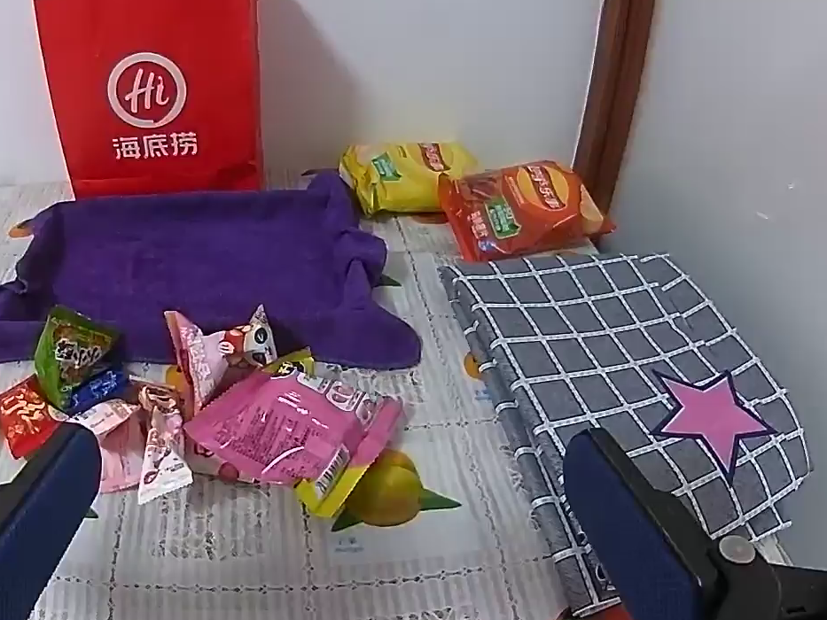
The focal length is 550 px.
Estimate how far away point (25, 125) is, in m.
0.630
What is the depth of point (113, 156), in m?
0.558
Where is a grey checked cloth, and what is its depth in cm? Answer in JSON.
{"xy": [570, 339], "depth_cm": 42.8}
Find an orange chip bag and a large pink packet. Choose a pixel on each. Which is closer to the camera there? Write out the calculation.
Orange chip bag: pixel (531, 207), depth ≈ 55.8 cm
Large pink packet: pixel (284, 427), depth ≈ 34.4 cm
Comparison: 34.4 < 55.8
Closer: large pink packet
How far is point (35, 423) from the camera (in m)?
0.355
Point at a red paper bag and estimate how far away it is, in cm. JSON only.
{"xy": [152, 55], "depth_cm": 49.1}
